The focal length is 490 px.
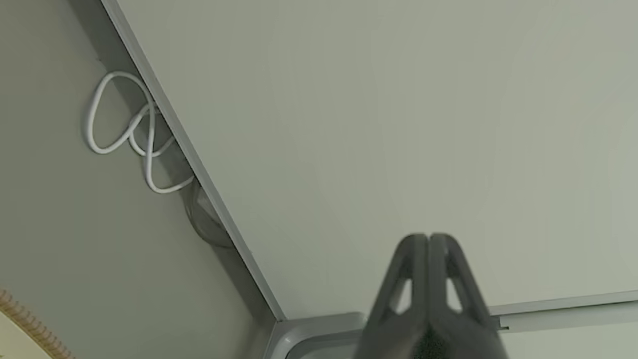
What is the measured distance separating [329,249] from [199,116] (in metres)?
0.28

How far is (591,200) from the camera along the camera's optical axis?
66.5cm

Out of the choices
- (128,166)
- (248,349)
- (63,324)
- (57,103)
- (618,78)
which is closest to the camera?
(618,78)

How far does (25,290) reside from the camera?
610mm

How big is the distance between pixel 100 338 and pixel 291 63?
1.404 ft

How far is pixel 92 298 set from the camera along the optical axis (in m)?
0.69

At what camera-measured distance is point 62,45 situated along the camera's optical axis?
73.7 centimetres

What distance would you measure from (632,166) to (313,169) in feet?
1.54

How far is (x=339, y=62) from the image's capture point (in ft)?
2.19

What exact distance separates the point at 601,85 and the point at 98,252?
0.69 metres

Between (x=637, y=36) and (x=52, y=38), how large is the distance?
743 mm

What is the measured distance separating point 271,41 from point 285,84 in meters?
0.06

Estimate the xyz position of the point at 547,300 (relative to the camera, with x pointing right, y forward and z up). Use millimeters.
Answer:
(390, 773, -209)

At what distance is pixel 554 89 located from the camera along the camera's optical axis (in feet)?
1.98

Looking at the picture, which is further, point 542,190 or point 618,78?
point 542,190

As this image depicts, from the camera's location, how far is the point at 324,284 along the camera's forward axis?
0.87 metres

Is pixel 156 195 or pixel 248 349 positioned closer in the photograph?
pixel 156 195

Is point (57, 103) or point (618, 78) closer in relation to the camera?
point (618, 78)

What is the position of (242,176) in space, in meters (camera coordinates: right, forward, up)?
(-0.111, 0.799, 0.003)

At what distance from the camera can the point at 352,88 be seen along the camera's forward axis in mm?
681

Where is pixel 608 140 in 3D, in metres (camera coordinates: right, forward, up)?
(0.399, 0.616, 0.058)

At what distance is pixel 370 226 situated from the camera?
786 mm

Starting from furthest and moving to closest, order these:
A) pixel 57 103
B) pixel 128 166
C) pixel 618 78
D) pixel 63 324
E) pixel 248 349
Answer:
1. pixel 248 349
2. pixel 128 166
3. pixel 57 103
4. pixel 63 324
5. pixel 618 78
